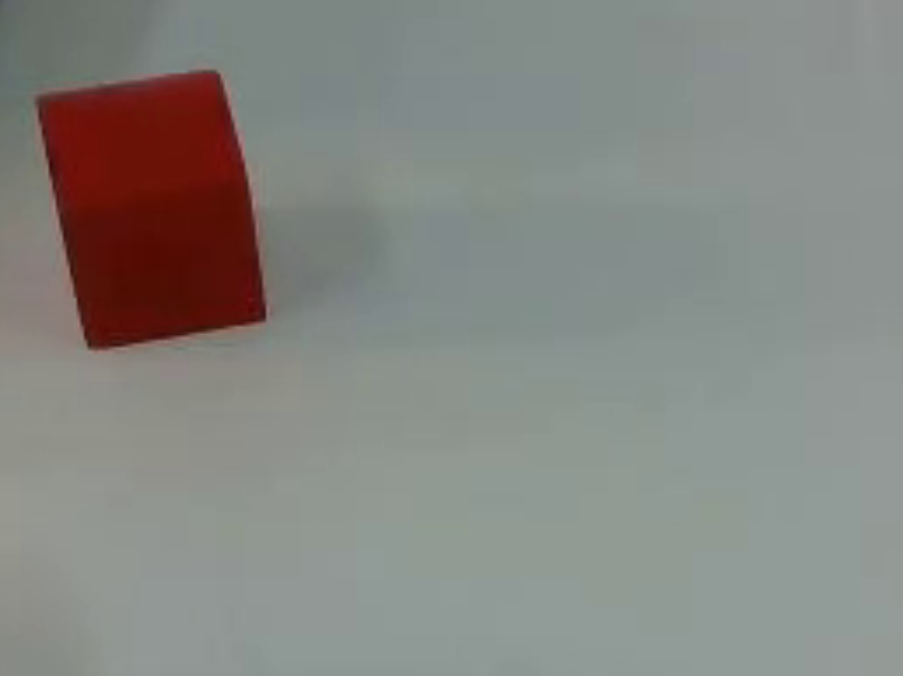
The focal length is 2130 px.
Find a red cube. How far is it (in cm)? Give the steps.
Location: (152, 211)
Edge pixels: (132, 82), (176, 338)
Span in pixels = sqrt((176 - 132)^2 + (338 - 82)^2) = 260 px
Physical span ≈ 6.6 cm
Distance from the camera = focal length * physical span / span in pixels = 2130 * 6.6 / 260 = 54.1 cm
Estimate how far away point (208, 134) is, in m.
0.54
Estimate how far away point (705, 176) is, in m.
0.60
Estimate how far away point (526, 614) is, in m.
0.50
